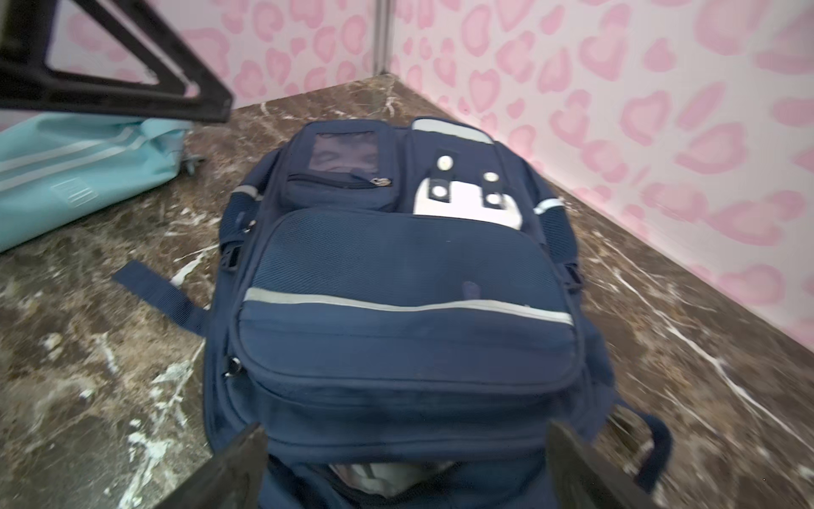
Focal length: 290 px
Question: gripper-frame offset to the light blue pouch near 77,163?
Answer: 35.0 centimeters left, 3.2 centimeters up and 26.0 centimeters forward.

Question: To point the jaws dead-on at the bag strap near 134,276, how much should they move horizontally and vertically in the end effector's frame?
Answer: 27.4 centimeters left and 6.3 centimeters down.

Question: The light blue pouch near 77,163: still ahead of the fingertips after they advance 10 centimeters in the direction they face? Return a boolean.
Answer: True

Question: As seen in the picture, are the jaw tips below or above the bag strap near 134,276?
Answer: Below.

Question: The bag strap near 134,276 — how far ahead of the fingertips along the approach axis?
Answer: 19.3 centimeters.

